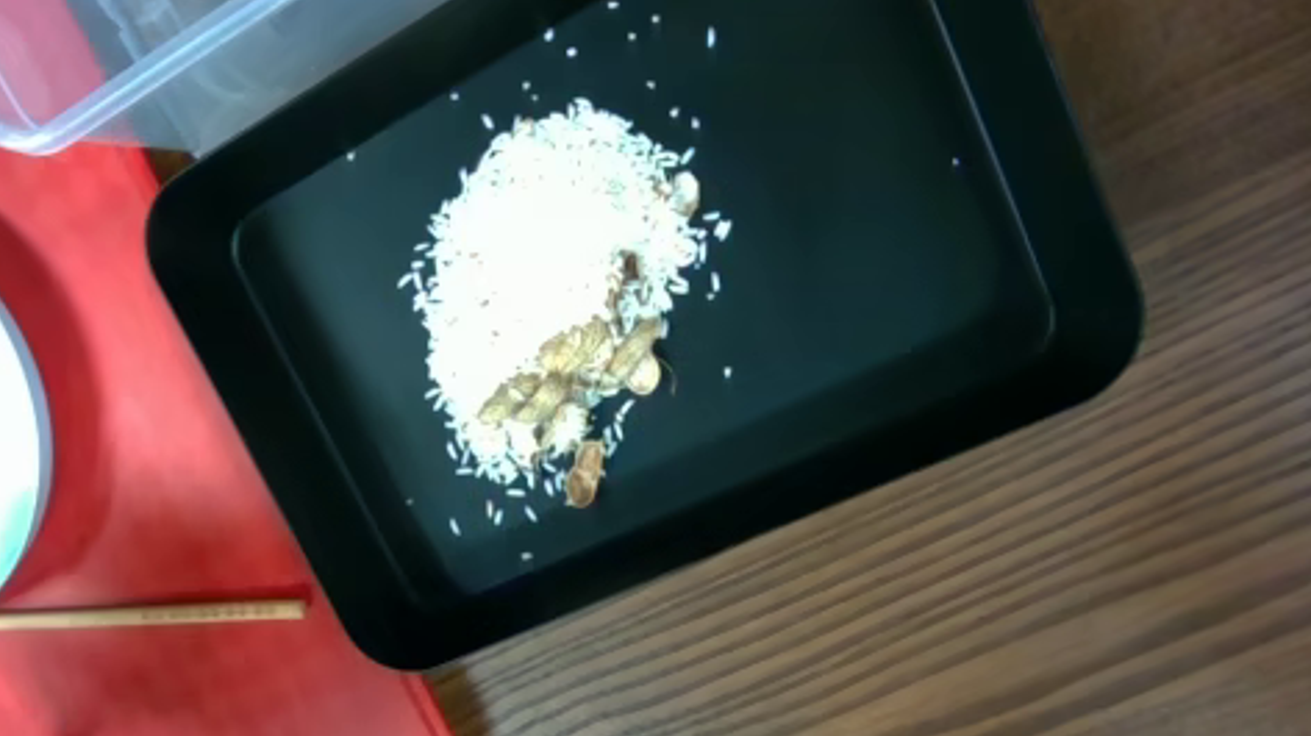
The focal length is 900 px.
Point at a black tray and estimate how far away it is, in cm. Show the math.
Position in the image: (923, 318)
Edge pixels: (234, 419), (1056, 82)
Apparent size = √((1056 − 234)² + (419 − 82)²) = 888 px
Real size ≈ 27.0 cm
Distance from the camera = focal length × real size / apparent size = 900 × 27.0 / 888 = 27.4 cm
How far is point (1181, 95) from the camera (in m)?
0.269
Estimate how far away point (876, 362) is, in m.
0.300
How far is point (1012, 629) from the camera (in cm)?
31.5
